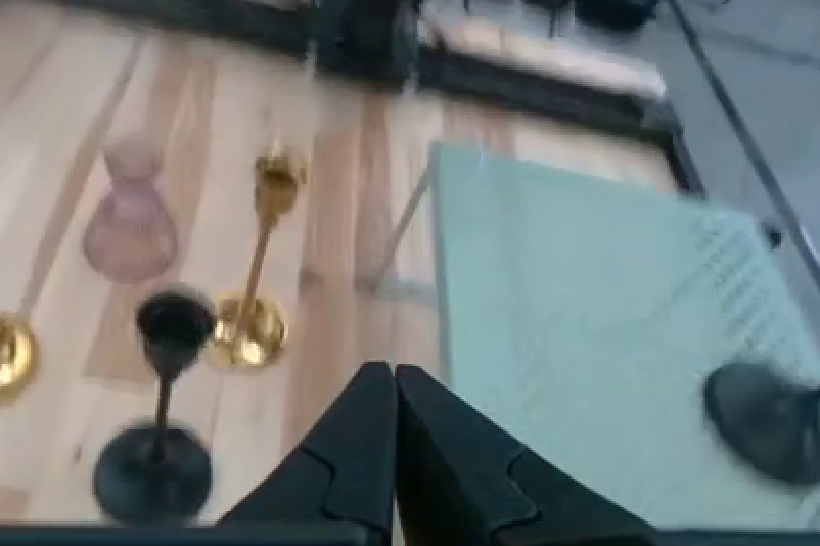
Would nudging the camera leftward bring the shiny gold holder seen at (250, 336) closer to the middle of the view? Yes
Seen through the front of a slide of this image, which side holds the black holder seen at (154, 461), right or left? Left
